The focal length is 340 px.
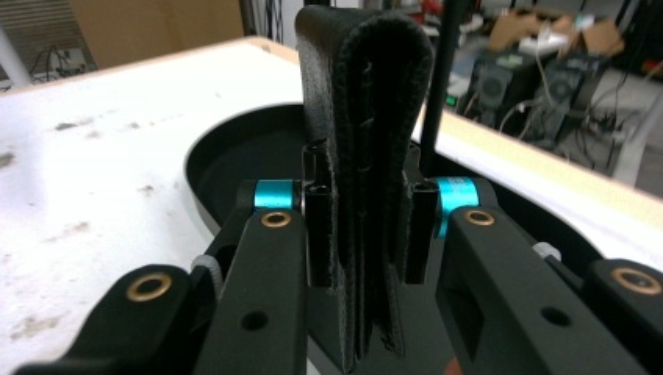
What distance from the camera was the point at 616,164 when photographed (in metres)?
1.292

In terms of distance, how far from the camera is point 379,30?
0.070 meters

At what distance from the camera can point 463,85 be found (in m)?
1.682

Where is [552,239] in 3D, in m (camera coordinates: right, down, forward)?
(0.130, 0.031, 0.198)

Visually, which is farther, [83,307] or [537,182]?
[537,182]

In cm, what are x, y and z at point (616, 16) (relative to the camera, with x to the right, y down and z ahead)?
(178.3, -106.6, 211.1)

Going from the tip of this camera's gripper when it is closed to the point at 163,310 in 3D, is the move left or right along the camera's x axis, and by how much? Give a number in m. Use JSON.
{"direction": "left", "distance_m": 0.035}

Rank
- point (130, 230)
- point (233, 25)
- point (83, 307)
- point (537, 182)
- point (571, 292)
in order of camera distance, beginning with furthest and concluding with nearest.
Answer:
point (233, 25), point (537, 182), point (130, 230), point (83, 307), point (571, 292)

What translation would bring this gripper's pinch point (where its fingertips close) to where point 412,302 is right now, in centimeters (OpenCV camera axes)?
(3.6, 5.7, 7.4)

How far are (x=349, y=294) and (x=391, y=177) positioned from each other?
36 mm

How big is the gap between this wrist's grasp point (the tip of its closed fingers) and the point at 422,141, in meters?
0.136

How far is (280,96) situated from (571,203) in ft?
1.011

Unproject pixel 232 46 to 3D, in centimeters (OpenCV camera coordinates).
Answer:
(-16.5, -23.5, 56.5)

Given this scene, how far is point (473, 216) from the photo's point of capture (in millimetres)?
77

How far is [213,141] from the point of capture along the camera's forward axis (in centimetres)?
28.2

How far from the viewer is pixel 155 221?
242 millimetres

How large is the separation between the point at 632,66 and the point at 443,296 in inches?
108.44

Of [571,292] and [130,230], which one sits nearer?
[571,292]

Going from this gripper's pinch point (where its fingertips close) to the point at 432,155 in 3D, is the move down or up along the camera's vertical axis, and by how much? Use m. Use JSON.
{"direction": "up", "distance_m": 0.029}

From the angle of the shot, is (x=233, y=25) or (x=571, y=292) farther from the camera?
(x=233, y=25)

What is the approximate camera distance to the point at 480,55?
1417 mm

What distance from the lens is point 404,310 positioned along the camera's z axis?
7.20 inches

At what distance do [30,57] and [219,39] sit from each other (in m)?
1.064

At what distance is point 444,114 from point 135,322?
38.3 cm

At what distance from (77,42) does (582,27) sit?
2.866m

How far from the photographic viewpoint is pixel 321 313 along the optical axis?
184 millimetres

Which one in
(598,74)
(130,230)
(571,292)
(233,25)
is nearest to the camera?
(571,292)
